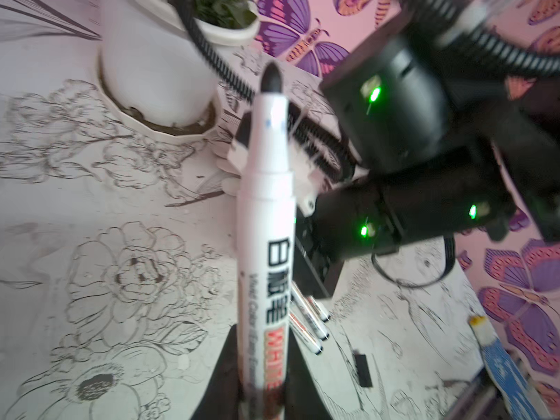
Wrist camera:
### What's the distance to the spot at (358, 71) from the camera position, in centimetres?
11.8 centimetres.

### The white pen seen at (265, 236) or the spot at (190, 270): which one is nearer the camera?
The white pen seen at (265, 236).

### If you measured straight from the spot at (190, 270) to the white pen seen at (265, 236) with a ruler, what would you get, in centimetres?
22.4 centimetres.

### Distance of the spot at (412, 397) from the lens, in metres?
0.361 metres.

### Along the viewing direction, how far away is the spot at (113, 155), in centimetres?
24.7 centimetres.

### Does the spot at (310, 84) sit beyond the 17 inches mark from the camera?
Yes.

